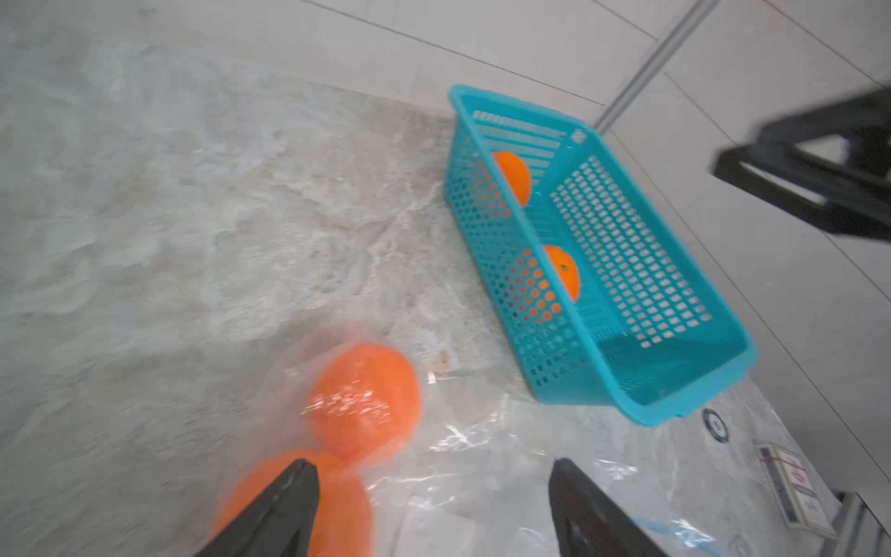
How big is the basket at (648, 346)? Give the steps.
True size ~ 31.4 cm
Edge pixels: (457, 119), (680, 415)
Apparent size = sqrt((680 - 457)**2 + (415 - 119)**2) = 371 px
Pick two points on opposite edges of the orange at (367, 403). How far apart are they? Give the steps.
True size ~ 7.0 cm
Edge pixels: (318, 377), (413, 429)
Apparent size = sqrt((413 - 318)**2 + (429 - 377)**2) = 108 px
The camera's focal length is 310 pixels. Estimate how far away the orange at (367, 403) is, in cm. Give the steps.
Depth = focal length * true size / apparent size = 310 * 7.0 / 108 = 20.1 cm
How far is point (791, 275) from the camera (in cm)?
49.5
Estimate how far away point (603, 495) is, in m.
0.07
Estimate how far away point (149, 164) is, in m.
0.27
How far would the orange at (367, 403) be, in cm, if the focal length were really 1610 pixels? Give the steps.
Depth = focal length * true size / apparent size = 1610 * 7.0 / 108 = 104.4 cm
